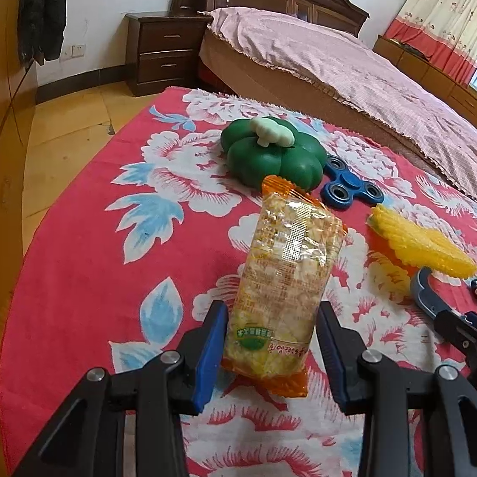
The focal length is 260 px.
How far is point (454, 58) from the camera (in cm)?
193.1
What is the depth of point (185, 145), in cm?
21.0
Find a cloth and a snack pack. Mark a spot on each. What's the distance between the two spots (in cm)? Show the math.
Cloth: pixel (87, 266), depth ≈ 12.3 cm
Snack pack: pixel (284, 283), depth ≈ 11.4 cm
Difference across the image ≈ 11.3 cm
Depth difference = 12.3 - 11.4 = 0.9 cm
Straight-line distance = sqrt(difference across the image^2 + depth difference^2) = sqrt(11.3^2 + 0.9^2) = 11.3 cm
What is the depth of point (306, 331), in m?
0.112
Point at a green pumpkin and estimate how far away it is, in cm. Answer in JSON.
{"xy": [274, 157], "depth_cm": 18.9}
